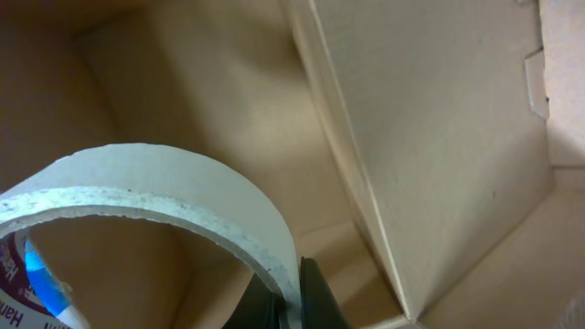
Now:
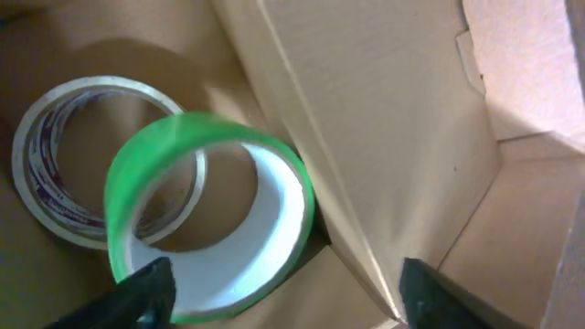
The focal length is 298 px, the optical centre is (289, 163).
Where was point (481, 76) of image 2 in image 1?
[547, 99]
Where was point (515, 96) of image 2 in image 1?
[582, 125]
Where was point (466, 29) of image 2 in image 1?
[539, 49]
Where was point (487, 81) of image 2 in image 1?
[552, 106]
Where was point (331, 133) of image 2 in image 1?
[373, 162]
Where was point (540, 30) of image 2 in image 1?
out of view
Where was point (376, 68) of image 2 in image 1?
[427, 98]
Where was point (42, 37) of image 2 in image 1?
[136, 30]
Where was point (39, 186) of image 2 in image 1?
hidden
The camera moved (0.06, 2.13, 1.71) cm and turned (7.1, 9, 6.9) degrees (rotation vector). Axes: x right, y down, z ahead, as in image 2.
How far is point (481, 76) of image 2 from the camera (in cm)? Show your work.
Same point in image 1: (547, 99)
Lens distortion: small
Without the rotation = (547, 99) rotated by (-7.1, -9, -6.9) degrees = (464, 118)
Shift in y = 118 - 76 = 42 px
Pixels from centre = 118 - 163 = -45 px
Depth = (focal length · move down - pixels from centre · move ahead) / shift = (298 · 2.13 - (-45) · 1.71) / 42 = (634.74 - (-76.95)) / 42 = 711.69 / 42 = 16.9 cm
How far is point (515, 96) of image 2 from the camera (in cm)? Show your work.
Same point in image 1: (582, 125)
Lens distortion: small
Without the rotation = (582, 125) rotated by (-7.1, -9, -6.9) degrees = (495, 137)
Shift in y = 137 - 96 = 41 px
Pixels from centre = 137 - 163 = -26 px
Depth = (focal length · move down - pixels from centre · move ahead) / shift = (298 · 2.13 - (-26) · 1.71) / 41 = (634.74 - (-44.46)) / 41 = 679.2 / 41 = 16.6 cm
